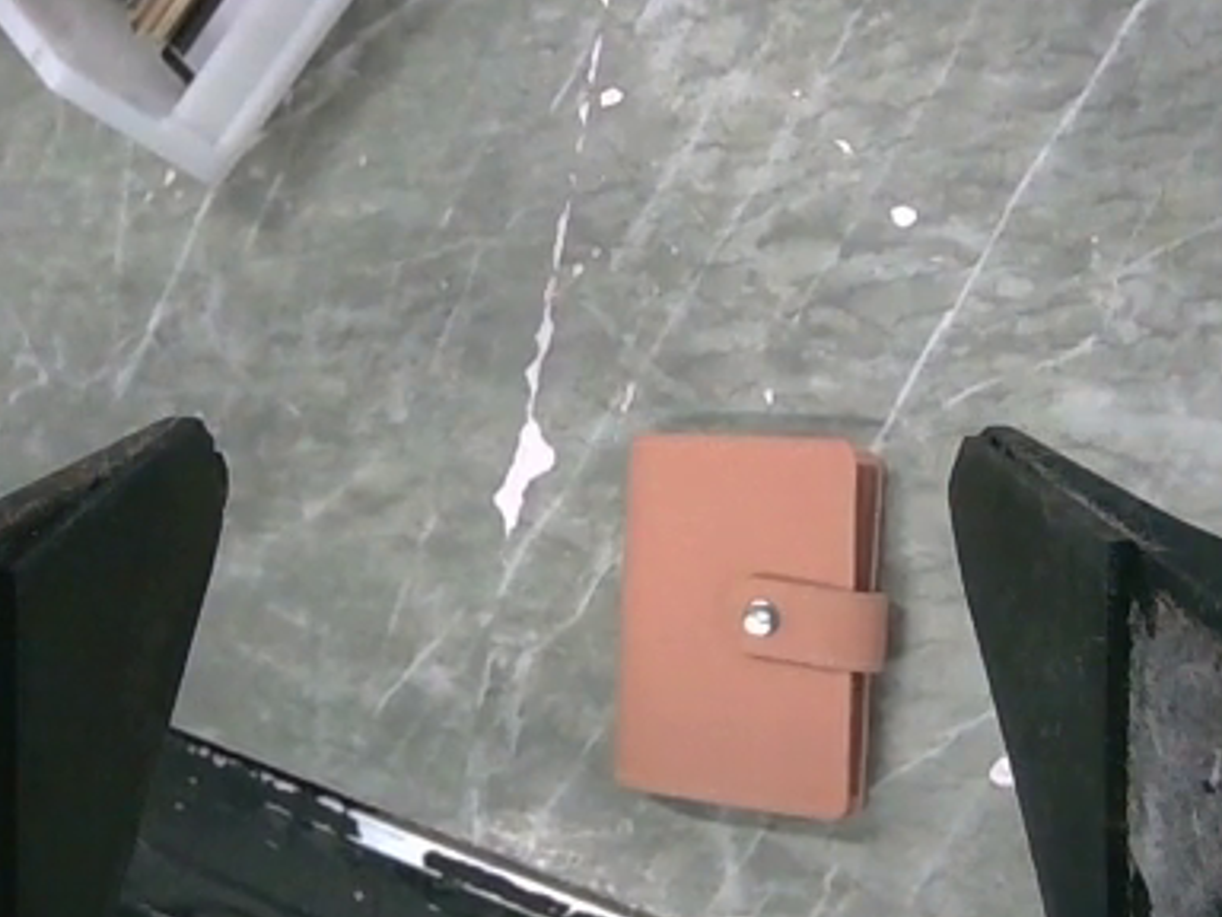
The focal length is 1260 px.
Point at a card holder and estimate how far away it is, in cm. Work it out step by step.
Position in the image: (752, 603)
Edge pixels: (744, 805), (765, 436)
Size in the image = √((765 - 744)² + (805 - 436)²) = 370 px
Physical size ≈ 10.4 cm
Depth = focal length × physical size / size in the image = 1260 × 10.4 / 370 = 35.4 cm
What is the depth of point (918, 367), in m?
0.369
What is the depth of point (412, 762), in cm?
42.5
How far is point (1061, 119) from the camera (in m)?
0.361
